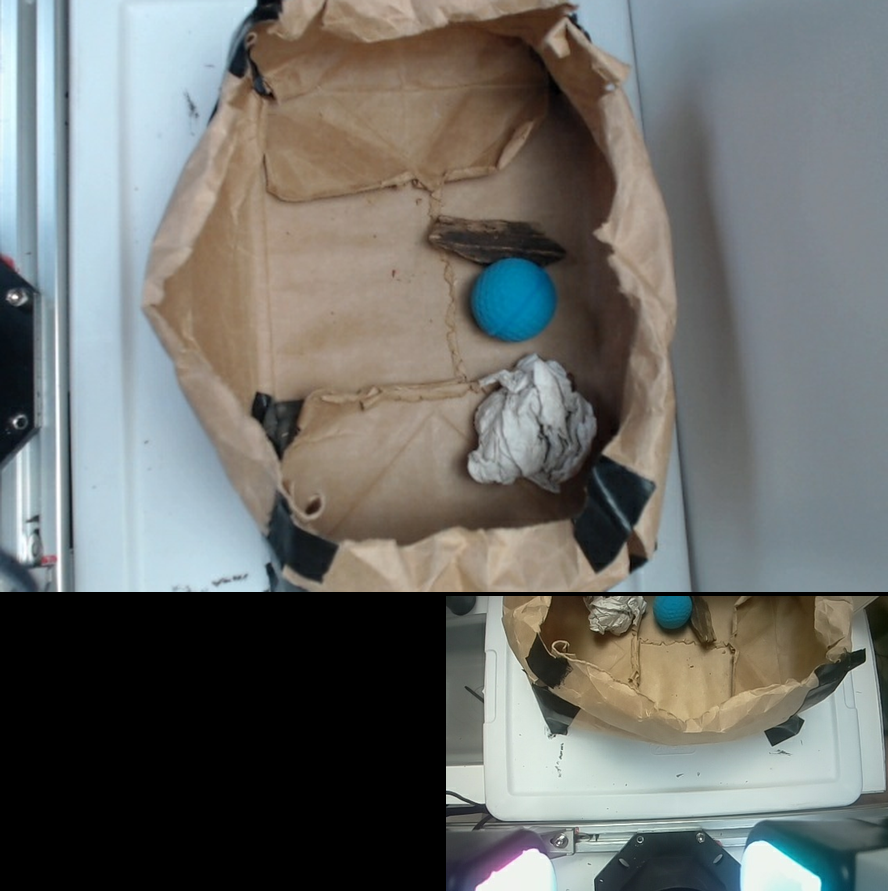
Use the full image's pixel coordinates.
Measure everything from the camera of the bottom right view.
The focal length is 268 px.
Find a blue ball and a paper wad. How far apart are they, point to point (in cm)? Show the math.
Blue ball: at (672, 608), depth ≈ 26.3 cm
Paper wad: at (613, 601), depth ≈ 25.8 cm
Difference in the image plane ≈ 5.8 cm
Depth difference = 26.3 - 25.8 = 0.5 cm
Distance = sqrt(difference in the image plane^2 + depth difference^2) = sqrt(5.8^2 + 0.5^2) = 5.8 cm
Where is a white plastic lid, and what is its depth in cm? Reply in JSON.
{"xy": [675, 773], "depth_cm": 28.9}
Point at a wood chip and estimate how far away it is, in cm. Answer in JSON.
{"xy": [701, 622], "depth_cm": 27.9}
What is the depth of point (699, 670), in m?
0.29
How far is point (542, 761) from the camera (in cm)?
29.4
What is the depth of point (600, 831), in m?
0.29
